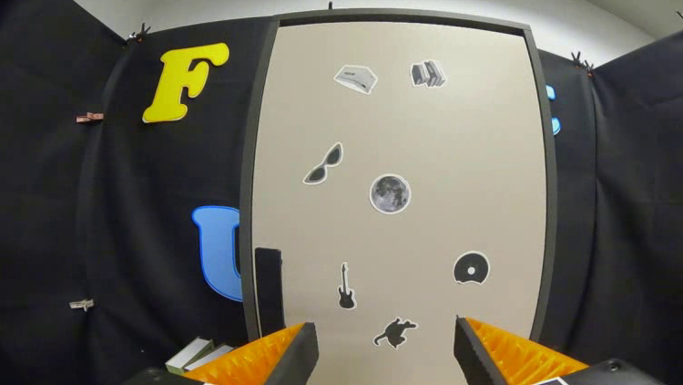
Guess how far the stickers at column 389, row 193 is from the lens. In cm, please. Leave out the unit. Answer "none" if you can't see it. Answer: 32.1
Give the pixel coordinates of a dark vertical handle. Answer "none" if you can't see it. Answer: column 268, row 289
